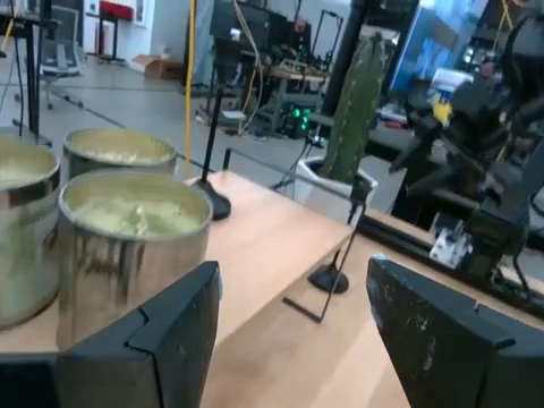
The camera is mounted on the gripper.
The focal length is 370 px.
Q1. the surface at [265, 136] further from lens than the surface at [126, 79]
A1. no

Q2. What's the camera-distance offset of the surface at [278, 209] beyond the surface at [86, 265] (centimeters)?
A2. roughly 27.4 centimeters

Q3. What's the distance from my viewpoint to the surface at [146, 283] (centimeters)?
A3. roughly 16.5 centimeters

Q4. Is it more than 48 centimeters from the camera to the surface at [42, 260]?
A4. no

